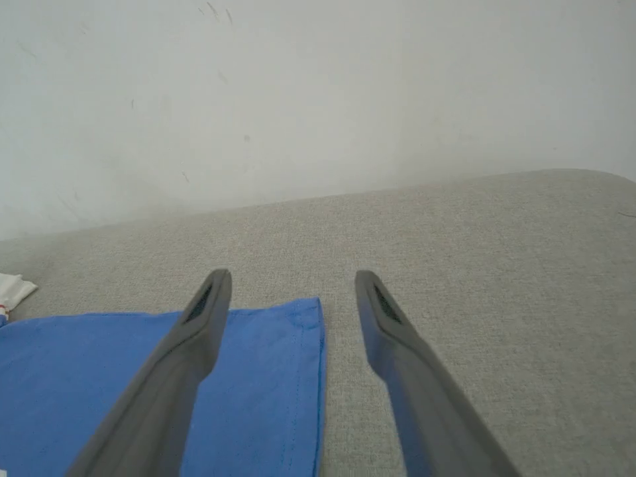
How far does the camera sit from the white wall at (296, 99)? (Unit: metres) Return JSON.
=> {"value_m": 0.461}
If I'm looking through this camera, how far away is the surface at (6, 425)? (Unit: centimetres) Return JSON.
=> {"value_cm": 20.2}
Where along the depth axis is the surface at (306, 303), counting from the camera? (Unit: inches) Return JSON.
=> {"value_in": 9.7}
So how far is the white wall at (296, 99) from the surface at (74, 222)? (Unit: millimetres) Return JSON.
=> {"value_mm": 504}
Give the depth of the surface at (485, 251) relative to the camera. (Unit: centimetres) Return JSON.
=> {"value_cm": 27.2}
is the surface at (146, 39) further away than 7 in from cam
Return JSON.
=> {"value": true}
